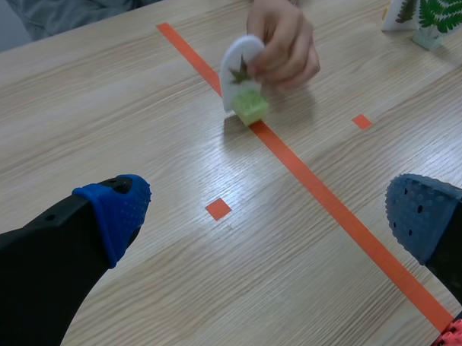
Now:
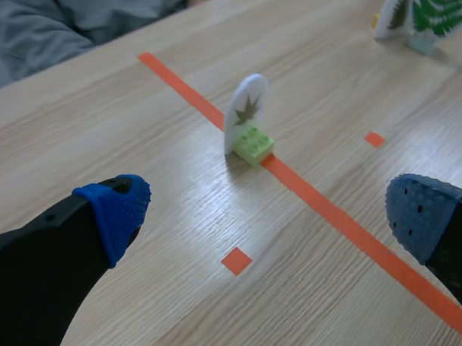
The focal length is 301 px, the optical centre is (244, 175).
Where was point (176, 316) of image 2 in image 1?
[160, 246]
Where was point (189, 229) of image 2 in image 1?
[180, 178]
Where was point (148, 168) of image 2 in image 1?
[154, 124]
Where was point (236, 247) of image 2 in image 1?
[219, 198]
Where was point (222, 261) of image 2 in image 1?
[206, 208]
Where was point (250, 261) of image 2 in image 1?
[230, 210]
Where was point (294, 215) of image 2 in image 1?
[275, 177]
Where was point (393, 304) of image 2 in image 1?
[349, 261]
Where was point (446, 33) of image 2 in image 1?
[449, 30]
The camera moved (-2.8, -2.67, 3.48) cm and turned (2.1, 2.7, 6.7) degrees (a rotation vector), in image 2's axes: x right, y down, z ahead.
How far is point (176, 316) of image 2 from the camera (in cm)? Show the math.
In image 1: (160, 246)
Lens distortion: small
Without the rotation = (160, 246) rotated by (-2.1, -2.7, -6.7) degrees = (153, 269)
Parallax in y = 269 - 316 = -47 px
Pixels from centre = 269 - 175 = 94 px
Depth = (focal length * move down - pixels from centre * move ahead) / parallax = (301 * (-2.67) - 94 * 3.48) / (-47) = (-803.67 - 327.12) / (-47) = -1130.79 / (-47) = 24.1 cm
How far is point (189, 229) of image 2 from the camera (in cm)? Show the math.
In image 1: (180, 178)
Lens distortion: small
Without the rotation = (180, 178) rotated by (-2.1, -2.7, -6.7) degrees = (166, 197)
Parallax in y = 197 - 229 = -32 px
Pixels from centre = 197 - 175 = 22 px
Depth = (focal length * move down - pixels from centre * move ahead) / parallax = (301 * (-2.67) - 22 * 3.48) / (-32) = (-803.67 - 76.56) / (-32) = -880.23 / (-32) = 27.5 cm
